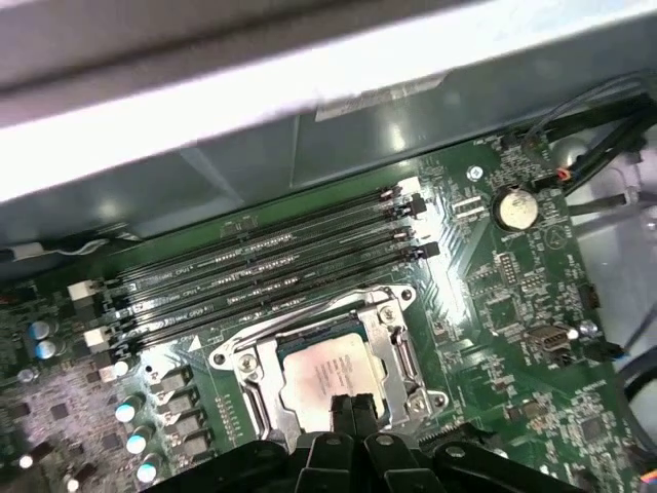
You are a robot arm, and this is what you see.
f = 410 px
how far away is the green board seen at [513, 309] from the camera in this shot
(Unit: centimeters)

approximately 20.9 centimeters

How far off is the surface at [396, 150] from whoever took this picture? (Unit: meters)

approximately 0.179 meters

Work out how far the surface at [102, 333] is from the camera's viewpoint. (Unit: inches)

approximately 6.7 inches

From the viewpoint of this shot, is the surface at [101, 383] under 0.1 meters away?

no

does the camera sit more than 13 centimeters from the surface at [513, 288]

yes

